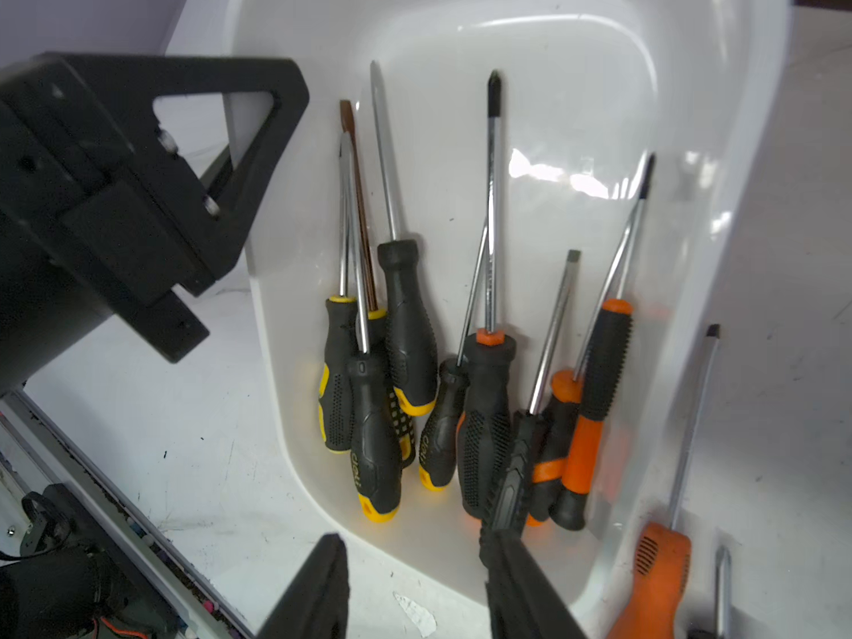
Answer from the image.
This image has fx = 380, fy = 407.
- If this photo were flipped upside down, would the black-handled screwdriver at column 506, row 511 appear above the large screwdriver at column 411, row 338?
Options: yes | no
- yes
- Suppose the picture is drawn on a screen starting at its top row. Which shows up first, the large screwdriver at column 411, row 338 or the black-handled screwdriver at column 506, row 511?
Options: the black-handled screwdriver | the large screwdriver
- the large screwdriver
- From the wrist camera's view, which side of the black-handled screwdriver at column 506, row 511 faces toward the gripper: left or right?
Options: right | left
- left
